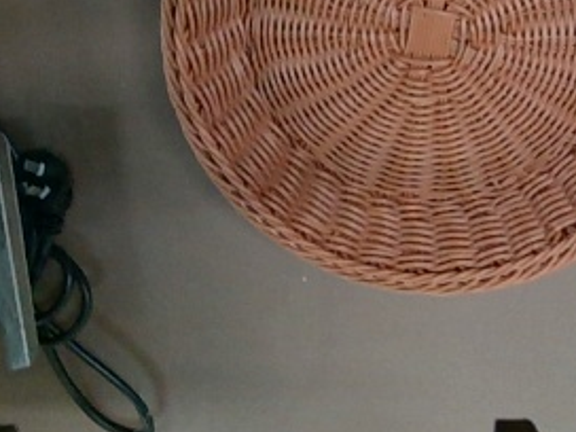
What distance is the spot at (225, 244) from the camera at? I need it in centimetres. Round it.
56 cm

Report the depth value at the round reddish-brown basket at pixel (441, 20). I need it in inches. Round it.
18 in

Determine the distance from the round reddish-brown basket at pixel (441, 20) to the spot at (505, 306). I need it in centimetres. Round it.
20 cm

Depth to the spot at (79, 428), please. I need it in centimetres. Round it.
66 cm

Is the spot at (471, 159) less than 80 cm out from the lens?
yes

